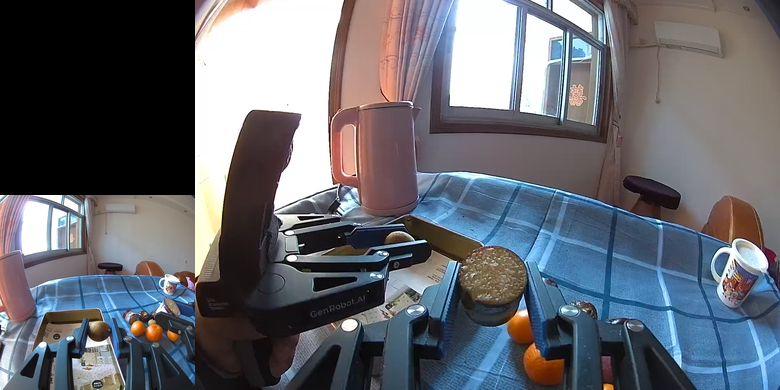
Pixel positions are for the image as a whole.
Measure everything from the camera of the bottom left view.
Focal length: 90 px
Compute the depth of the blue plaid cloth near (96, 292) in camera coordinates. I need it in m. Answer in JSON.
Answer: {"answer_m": 0.371}
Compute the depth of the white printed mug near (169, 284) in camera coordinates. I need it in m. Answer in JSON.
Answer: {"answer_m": 0.381}
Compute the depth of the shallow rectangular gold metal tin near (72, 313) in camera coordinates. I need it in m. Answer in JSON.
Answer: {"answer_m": 0.227}
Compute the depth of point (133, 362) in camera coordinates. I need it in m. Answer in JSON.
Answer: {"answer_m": 0.046}
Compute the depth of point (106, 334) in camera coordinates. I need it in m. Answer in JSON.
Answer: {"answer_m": 0.095}
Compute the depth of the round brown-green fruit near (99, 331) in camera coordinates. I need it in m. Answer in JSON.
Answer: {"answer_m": 0.094}
